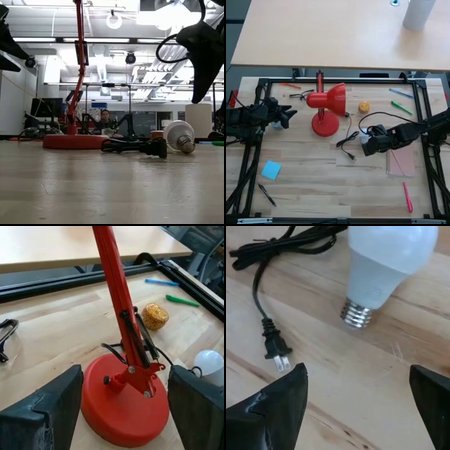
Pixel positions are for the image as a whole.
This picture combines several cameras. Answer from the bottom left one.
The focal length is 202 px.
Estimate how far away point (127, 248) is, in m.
0.85
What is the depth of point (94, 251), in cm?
71.1
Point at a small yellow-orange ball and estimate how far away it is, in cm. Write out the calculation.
Pixel: (155, 317)
Edges: (143, 308), (164, 325)
Size in the image = √((164 - 143)² + (325 - 308)²) = 27 px
True size ≈ 6.3 cm
Distance from the camera = focal length × true size / size in the image = 202 × 6.3 / 27 = 47.1 cm
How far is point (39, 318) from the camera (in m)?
0.38
